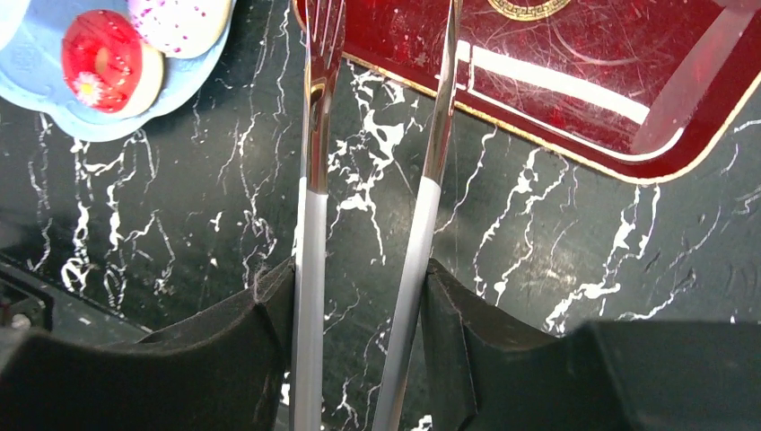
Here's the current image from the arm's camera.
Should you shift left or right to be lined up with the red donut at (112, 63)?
Left
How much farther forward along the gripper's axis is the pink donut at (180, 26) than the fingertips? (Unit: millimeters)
Approximately 146 mm
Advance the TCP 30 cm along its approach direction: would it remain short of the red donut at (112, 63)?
Nope
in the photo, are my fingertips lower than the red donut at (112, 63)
Yep
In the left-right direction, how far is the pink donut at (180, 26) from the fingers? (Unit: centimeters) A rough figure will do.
11 cm left
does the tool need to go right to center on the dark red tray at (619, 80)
Yep
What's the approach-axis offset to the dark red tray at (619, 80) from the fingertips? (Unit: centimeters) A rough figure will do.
Approximately 11 cm
